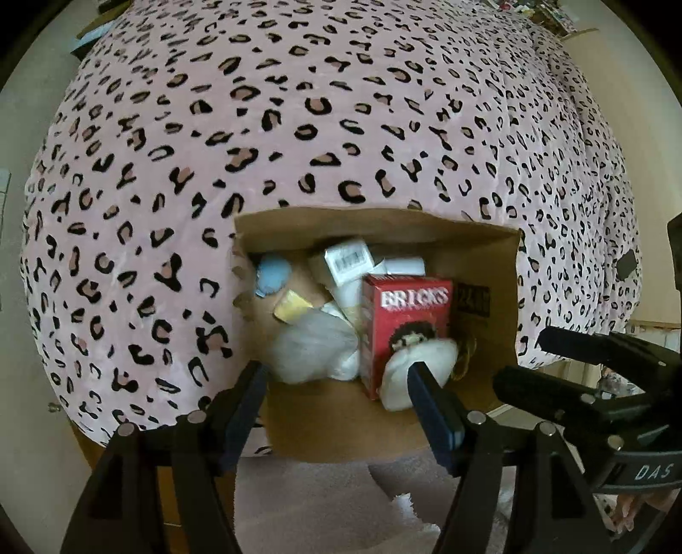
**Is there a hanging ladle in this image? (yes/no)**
no

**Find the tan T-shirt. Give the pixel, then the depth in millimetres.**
tan T-shirt not found

